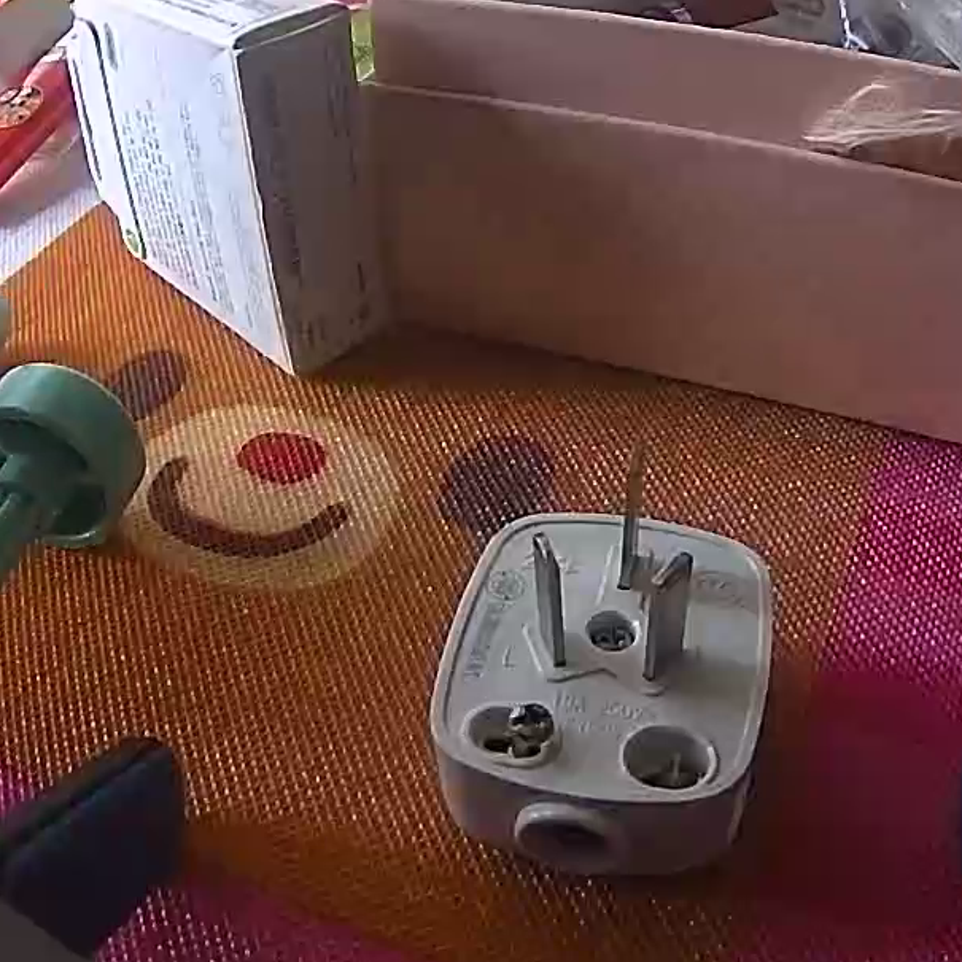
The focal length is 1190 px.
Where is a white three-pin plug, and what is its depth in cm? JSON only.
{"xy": [603, 697], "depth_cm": 14.2}
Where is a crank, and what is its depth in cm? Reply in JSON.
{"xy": [31, 466], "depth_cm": 16.6}
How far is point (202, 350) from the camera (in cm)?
23.0
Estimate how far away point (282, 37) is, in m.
0.179
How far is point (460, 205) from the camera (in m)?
0.209
